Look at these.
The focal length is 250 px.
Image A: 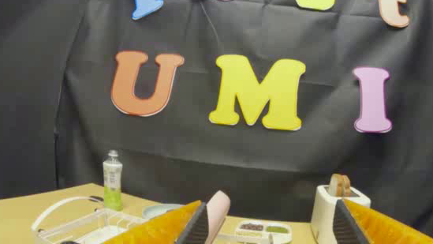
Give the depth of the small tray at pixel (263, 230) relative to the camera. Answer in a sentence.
The small tray at pixel (263, 230) is at a depth of 25.2 in.
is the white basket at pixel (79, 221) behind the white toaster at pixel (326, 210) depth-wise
No.
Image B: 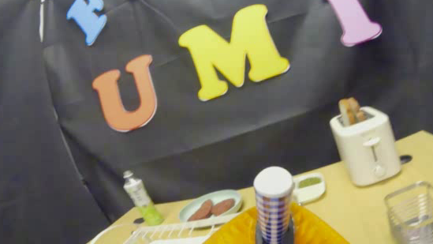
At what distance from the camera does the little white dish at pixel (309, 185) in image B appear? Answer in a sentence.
The camera sees the little white dish at pixel (309, 185) in image B at a depth of 23.4 in.
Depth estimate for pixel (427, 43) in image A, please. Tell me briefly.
Pixel (427, 43) in image A sits 30.0 in from the camera.
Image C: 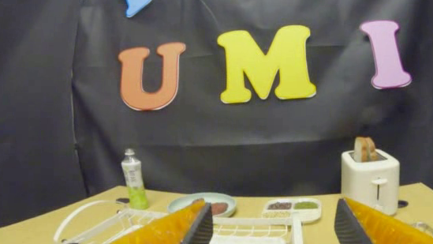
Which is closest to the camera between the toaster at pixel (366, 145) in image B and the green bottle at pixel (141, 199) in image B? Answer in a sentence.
Of the green bottle at pixel (141, 199) in image B and the toaster at pixel (366, 145) in image B, the one nearer the lens is the toaster.
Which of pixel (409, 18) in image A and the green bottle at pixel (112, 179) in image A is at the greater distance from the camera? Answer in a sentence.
Between pixel (409, 18) in image A and the green bottle at pixel (112, 179) in image A, the greater distance from the camera belongs to pixel (409, 18) in image A.
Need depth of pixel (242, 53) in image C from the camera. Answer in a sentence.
The distance from the camera to pixel (242, 53) in image C is 34.3 in.
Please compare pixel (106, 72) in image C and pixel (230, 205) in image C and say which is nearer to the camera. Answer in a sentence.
Of pixel (106, 72) in image C and pixel (230, 205) in image C, the shallower in depth is pixel (230, 205) in image C.
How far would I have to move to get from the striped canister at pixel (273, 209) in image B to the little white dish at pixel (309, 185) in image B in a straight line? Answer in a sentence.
The little white dish at pixel (309, 185) in image B lies at a distance from the striped canister at pixel (273, 209) in image B of about 22.3 in.
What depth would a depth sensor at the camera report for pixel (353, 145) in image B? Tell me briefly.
Pixel (353, 145) in image B sits 18.9 in from the camera.
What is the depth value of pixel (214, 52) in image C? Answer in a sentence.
The z-distance from the camera to pixel (214, 52) in image C is 35.3 in.
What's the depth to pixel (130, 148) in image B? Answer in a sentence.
The camera is separated from pixel (130, 148) in image B by 38.7 in.
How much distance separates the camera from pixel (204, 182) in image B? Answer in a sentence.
Pixel (204, 182) in image B lies at roughly 36.3 in from the camera.
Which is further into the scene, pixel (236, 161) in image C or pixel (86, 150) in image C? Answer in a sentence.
Looking at pixel (236, 161) in image C and pixel (86, 150) in image C, the one further back is pixel (86, 150) in image C.
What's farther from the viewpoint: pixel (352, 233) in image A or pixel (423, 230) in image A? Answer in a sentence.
For pixel (352, 233) in image A versus pixel (423, 230) in image A, the deeper object is pixel (423, 230) in image A.
